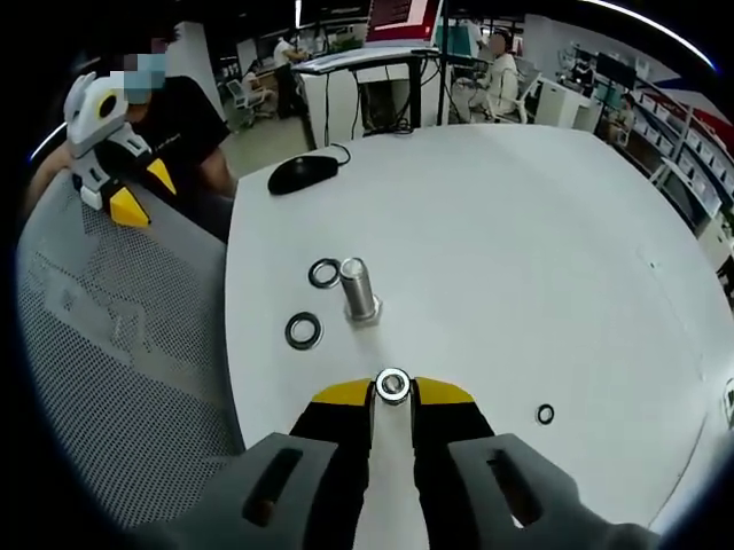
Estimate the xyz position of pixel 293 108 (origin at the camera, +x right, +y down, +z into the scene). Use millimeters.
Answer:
(-1269, -2386, 2737)

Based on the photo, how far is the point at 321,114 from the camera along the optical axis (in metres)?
1.61

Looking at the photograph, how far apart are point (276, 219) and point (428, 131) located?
35.5cm

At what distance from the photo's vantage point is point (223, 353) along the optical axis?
215mm

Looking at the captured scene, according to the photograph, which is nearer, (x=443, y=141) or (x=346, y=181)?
(x=346, y=181)

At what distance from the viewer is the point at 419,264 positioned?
9.34 inches

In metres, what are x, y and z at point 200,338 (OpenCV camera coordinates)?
(-0.191, 0.069, 0.196)

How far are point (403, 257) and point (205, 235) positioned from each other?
0.839 ft

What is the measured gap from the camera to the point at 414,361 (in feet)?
0.60

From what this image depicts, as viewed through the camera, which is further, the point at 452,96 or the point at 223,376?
the point at 452,96

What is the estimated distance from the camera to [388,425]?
154 mm

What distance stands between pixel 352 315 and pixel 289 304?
69 mm

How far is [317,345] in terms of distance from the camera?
0.20 meters

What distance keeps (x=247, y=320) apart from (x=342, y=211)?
0.561ft

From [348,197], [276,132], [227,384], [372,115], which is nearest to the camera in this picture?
[227,384]

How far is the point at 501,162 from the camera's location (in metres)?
0.36

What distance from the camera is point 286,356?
0.19 m

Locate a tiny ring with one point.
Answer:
(545, 414)

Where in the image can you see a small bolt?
(393,385)
